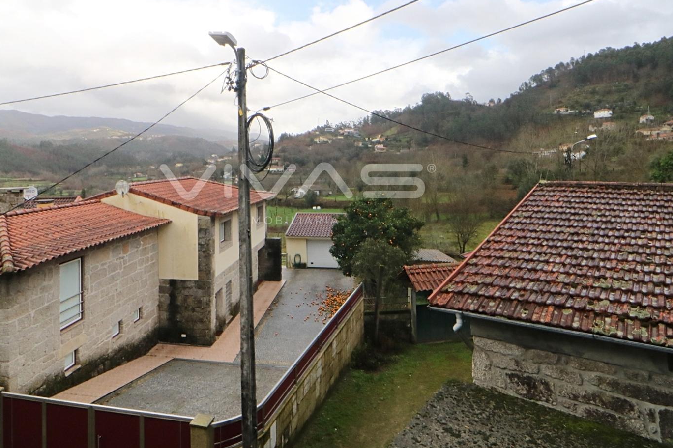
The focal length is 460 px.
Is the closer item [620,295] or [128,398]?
[620,295]

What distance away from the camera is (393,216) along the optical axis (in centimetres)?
1683

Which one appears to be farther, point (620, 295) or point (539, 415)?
point (620, 295)

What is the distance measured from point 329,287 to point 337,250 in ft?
14.1

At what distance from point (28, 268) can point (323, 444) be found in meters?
6.40

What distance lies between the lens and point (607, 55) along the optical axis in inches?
2315

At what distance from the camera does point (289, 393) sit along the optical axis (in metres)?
8.31

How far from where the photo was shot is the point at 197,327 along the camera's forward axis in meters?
14.1

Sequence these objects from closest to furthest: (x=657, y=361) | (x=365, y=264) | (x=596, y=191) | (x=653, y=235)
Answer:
1. (x=657, y=361)
2. (x=653, y=235)
3. (x=596, y=191)
4. (x=365, y=264)

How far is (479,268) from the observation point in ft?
20.7

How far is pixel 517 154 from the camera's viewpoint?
2928cm

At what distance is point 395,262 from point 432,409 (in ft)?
38.2

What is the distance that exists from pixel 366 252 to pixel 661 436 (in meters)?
9.76

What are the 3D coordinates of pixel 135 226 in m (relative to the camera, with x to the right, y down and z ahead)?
(-5.66, 0.06, 12.52)

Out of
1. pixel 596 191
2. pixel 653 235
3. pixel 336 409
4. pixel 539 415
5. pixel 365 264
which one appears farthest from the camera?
pixel 365 264

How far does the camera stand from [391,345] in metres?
14.2

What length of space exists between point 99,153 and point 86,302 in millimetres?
24062

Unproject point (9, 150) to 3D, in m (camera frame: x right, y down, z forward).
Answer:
(-28.28, -6.33, 37.12)

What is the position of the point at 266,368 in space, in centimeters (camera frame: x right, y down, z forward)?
(-192, 384, 1249)

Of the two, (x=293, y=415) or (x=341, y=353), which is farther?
(x=341, y=353)

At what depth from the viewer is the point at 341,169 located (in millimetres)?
34933

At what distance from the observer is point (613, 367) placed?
16.6 ft

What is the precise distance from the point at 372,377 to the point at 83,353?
7110mm
